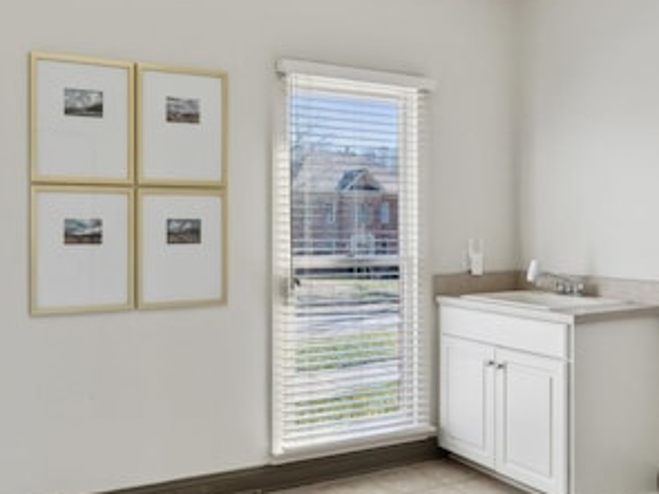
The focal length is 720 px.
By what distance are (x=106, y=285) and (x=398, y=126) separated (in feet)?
5.96

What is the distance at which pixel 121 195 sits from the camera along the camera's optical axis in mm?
3175

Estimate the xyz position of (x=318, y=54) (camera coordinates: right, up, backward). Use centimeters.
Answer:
(-6, 99, -369)

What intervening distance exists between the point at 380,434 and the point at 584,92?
86.1 inches

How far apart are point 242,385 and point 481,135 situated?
6.70 feet

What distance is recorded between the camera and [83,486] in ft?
10.3

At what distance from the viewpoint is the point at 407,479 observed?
384 cm

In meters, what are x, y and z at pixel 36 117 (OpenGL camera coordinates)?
(-1.24, 0.55, -2.98)

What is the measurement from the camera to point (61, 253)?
304 cm

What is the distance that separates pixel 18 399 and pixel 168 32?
1751 millimetres

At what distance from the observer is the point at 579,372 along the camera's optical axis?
335cm

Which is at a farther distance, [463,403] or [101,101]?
[463,403]

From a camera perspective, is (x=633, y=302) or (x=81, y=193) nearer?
(x=81, y=193)

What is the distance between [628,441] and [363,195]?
1.78 meters

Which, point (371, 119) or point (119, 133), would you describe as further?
point (371, 119)

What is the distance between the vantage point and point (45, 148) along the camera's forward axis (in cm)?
300

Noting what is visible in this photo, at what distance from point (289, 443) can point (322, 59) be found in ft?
6.47

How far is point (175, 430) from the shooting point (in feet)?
11.0

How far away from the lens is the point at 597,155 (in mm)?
3958

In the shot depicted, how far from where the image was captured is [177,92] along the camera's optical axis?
3284mm

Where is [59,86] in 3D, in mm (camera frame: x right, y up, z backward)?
(-1164, 691, -3020)
